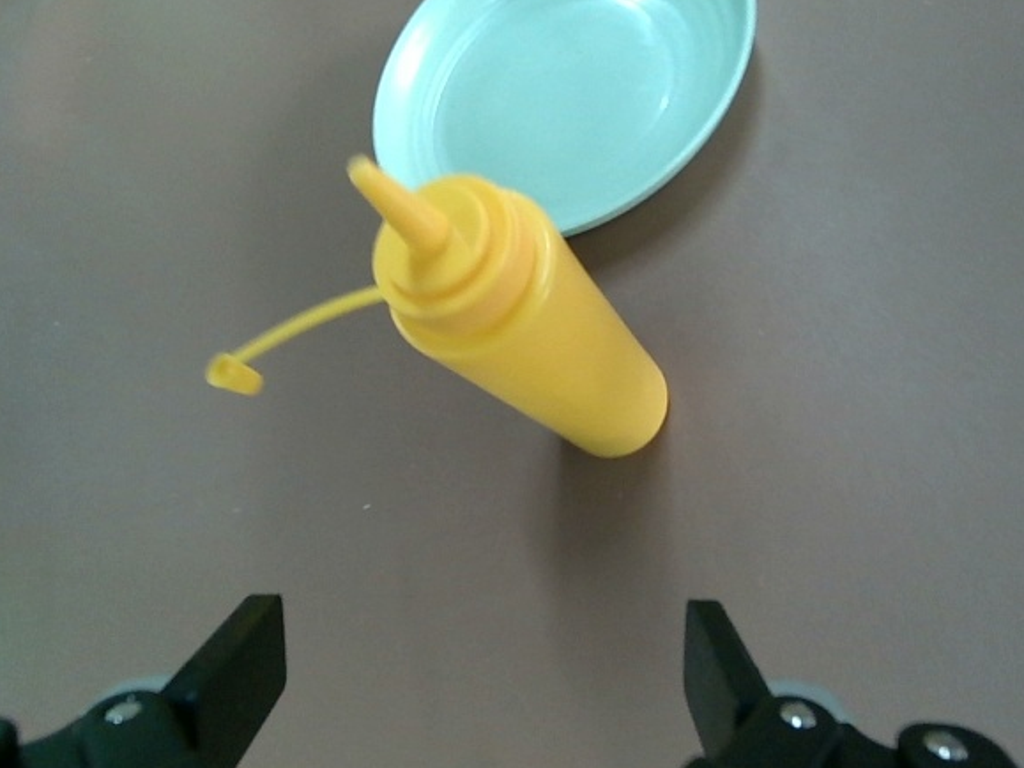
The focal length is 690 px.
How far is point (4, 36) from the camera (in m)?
0.650
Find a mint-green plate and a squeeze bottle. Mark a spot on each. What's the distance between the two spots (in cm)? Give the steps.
Mint-green plate: pixel (565, 69), depth ~ 35.5 cm
Squeeze bottle: pixel (483, 284), depth ~ 15.1 cm
Difference across the image ~ 13.9 cm
Depth difference = 35.5 - 15.1 = 20.4 cm
Distance = sqrt(difference across the image**2 + depth difference**2) = sqrt(13.9**2 + 20.4**2) = 24.7 cm
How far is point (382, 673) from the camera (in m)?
0.293
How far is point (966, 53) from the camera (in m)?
0.278
